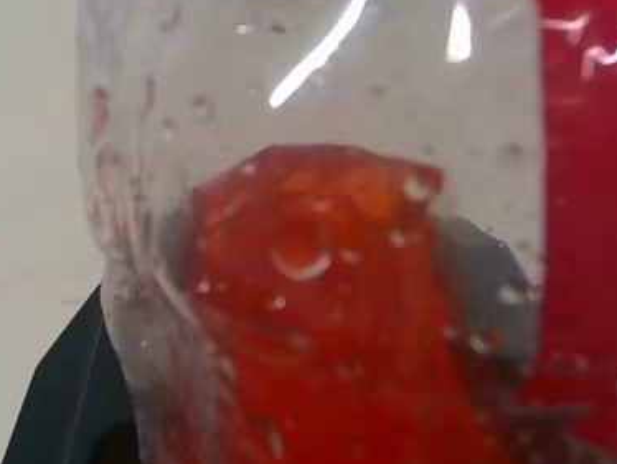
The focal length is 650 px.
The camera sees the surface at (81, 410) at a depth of 6.3cm.
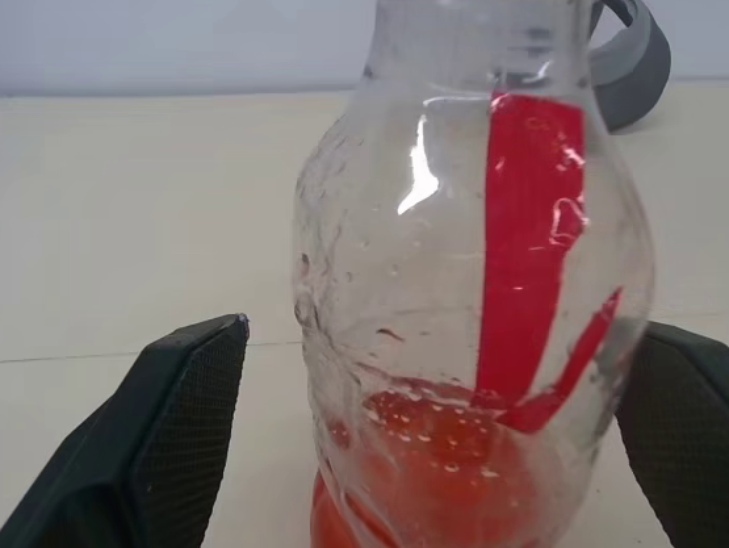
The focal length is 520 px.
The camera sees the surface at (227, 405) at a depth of 8.9cm.
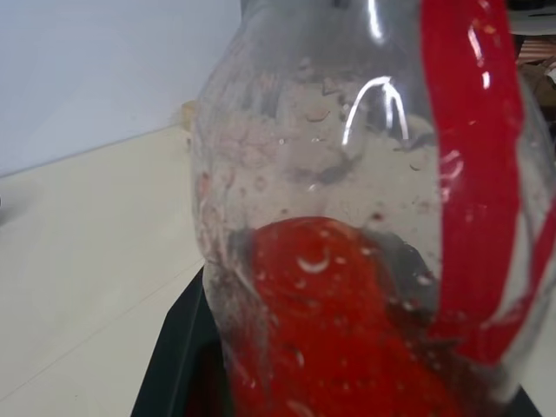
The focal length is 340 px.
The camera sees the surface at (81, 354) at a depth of 25.2cm.
